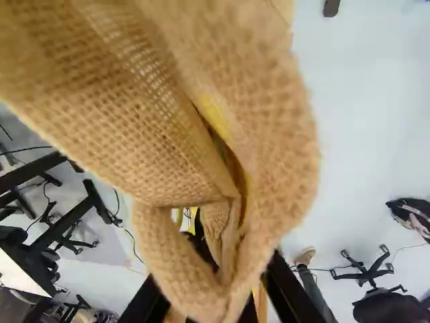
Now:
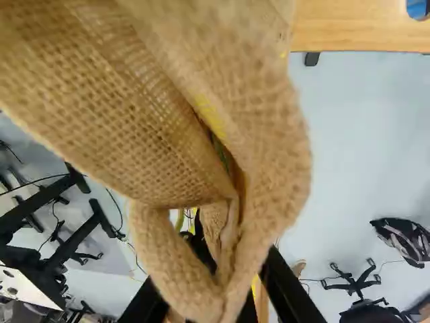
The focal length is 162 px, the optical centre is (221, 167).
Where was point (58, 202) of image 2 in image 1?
[50, 183]
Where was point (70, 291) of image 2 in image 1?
[64, 284]
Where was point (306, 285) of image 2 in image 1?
[314, 276]
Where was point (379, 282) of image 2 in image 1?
[392, 272]
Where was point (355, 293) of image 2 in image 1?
[367, 283]
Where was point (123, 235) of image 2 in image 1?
[120, 221]
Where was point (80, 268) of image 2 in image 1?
[75, 257]
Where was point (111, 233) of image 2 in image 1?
[107, 219]
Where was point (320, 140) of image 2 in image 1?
[337, 107]
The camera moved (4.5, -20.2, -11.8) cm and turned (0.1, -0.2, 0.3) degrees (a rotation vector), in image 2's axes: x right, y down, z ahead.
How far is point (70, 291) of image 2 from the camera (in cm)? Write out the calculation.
Match in image 1: (64, 284)
Lens distortion: too large to triangulate
Depth ≈ 289.0 cm
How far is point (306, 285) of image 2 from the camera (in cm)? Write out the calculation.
Match in image 1: (314, 276)
Lens distortion: small
Corrected for the turn = (314, 276) rotated by (-0.1, 0.2, -0.3) degrees = (315, 276)
Parallax in x = 315 - 306 = 9 px, too small to triangulate
Depth ≈ 204.1 cm
